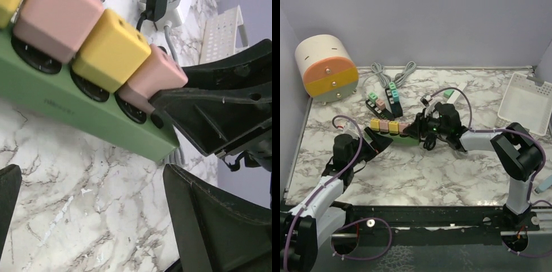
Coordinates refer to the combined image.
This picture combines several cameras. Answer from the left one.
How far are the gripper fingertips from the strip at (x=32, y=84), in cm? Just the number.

6.7

